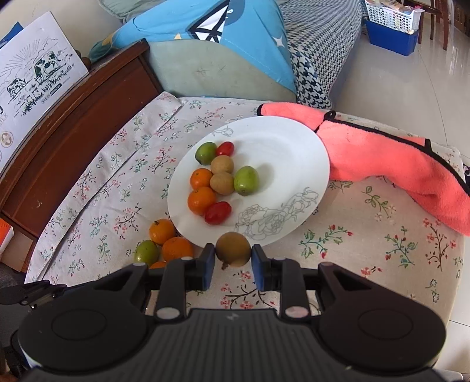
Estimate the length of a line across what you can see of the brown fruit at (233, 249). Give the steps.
Actual size ≈ 2.3 cm
Edge pixels: (233, 232), (233, 266)
Size in the image = 266 − 232 = 34 px
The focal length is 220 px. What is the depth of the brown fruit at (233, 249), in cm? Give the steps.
Depth = focal length × actual size / size in the image = 220 × 2.3 / 34 = 14.9 cm
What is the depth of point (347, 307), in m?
0.06
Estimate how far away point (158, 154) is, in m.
0.37
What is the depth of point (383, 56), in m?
0.96
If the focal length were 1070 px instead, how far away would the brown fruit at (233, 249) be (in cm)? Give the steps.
Depth = focal length × actual size / size in the image = 1070 × 2.3 / 34 = 72.4 cm
